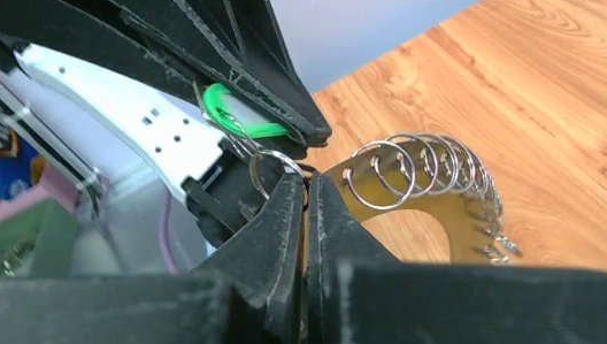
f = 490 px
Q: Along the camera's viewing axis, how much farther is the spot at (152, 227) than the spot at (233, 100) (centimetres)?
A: Roughly 50.2 centimeters.
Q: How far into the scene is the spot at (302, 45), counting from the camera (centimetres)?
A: Roughly 71.3 centimeters.
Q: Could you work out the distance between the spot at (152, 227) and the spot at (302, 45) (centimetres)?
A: Roughly 33.0 centimeters.
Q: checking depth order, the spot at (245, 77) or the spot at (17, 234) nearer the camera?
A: The spot at (245, 77).
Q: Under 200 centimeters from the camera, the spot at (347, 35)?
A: Yes.
